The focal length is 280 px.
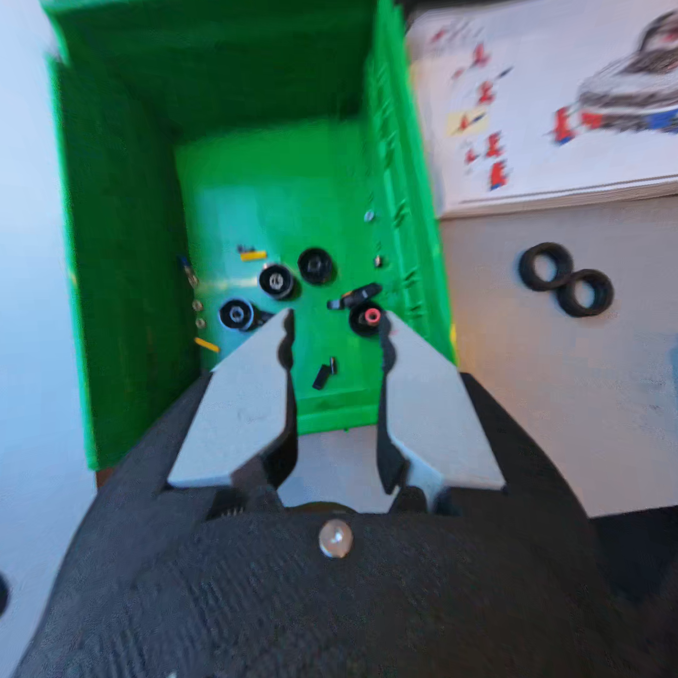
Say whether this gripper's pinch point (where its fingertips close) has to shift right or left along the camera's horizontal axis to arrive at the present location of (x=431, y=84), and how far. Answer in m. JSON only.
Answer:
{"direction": "right", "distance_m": 0.087}

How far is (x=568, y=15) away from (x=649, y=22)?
6.5cm

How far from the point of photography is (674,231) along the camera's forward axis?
0.272 metres

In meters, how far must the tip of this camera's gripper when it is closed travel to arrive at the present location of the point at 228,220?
0.180

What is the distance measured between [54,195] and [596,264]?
510 millimetres

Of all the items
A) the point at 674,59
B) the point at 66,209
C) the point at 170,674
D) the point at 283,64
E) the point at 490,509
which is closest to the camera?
the point at 170,674

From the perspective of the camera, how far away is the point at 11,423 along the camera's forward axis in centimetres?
22.4

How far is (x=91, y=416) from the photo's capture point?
15.8 cm

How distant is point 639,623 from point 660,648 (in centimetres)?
2.5

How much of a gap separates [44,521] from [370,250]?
0.330 meters

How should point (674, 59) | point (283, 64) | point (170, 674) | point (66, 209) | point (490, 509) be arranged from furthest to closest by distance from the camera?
point (674, 59), point (283, 64), point (66, 209), point (490, 509), point (170, 674)

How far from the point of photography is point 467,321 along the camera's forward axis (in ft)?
0.876

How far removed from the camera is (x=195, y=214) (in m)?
0.265

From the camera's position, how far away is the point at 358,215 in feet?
0.872

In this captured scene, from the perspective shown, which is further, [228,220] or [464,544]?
[228,220]

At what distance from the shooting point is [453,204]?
25.6 centimetres

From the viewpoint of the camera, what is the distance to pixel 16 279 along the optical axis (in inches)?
10.08

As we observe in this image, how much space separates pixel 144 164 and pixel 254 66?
0.371ft

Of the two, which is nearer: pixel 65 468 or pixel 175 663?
pixel 175 663

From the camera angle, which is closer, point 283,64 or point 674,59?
point 283,64

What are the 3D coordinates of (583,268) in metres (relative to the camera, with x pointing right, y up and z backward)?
(0.232, 0.067, -0.270)

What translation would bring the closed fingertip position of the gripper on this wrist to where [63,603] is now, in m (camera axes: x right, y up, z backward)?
(-0.044, -0.057, 0.107)

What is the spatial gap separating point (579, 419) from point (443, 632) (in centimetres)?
31.0

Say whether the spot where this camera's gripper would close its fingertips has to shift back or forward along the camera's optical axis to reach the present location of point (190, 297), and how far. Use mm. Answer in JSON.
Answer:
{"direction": "forward", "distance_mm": 107}

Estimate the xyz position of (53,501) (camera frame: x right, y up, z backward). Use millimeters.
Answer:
(-215, -123, -214)

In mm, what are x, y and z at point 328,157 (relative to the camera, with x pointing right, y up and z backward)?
(-10, 170, -267)

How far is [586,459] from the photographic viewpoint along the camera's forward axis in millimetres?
264
